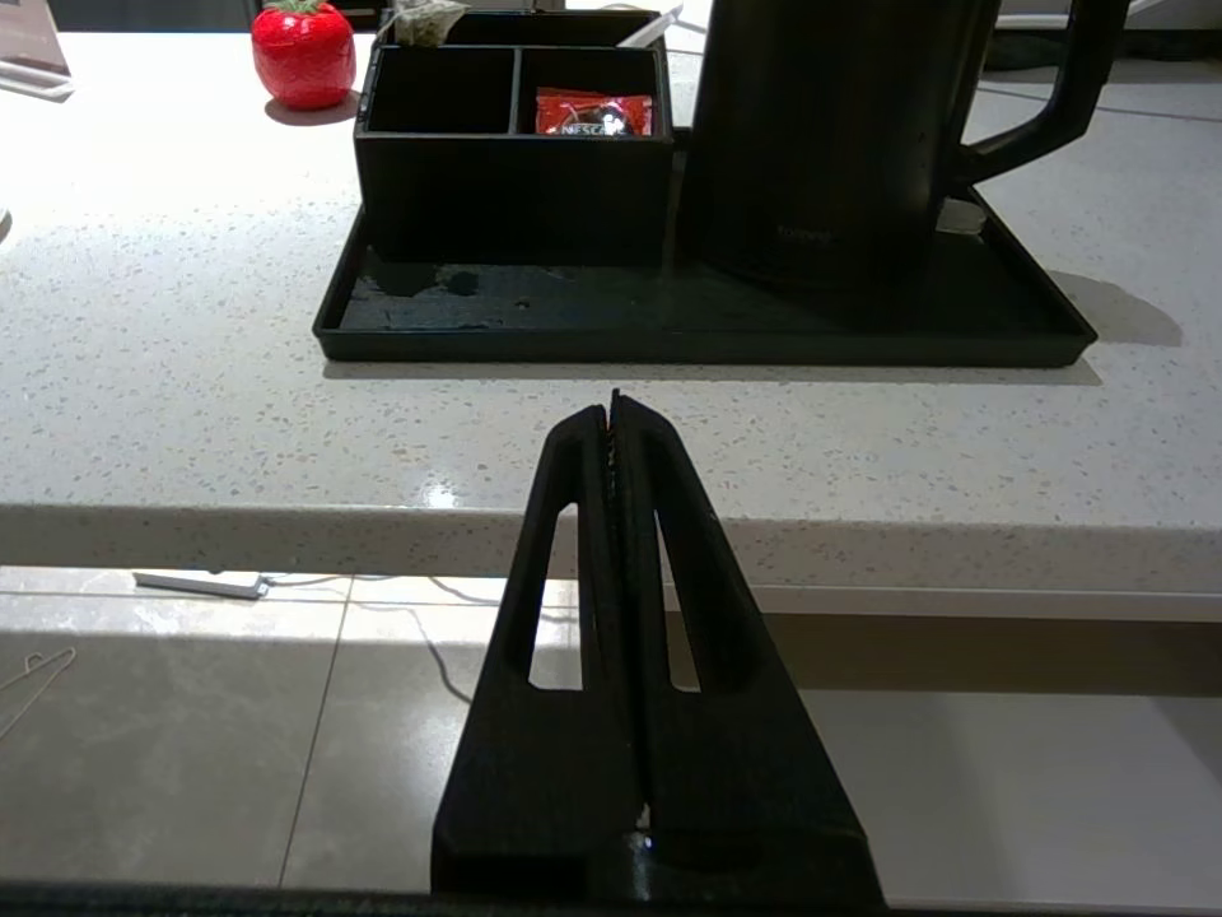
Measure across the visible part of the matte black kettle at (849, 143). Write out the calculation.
Actual size: about 17.6 cm
Opposite edges: (691, 143), (1066, 143)
Apparent size = 1066 - 691 = 375 px
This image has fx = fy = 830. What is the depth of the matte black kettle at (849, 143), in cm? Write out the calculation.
Depth = focal length * actual size / apparent size = 830 * 17.6 / 375 = 39.0 cm
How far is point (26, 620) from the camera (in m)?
1.374
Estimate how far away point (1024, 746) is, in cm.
70.1
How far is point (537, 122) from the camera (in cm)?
45.4
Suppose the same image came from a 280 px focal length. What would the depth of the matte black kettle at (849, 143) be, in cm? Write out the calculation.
Depth = focal length * actual size / apparent size = 280 * 17.6 / 375 = 13.1 cm
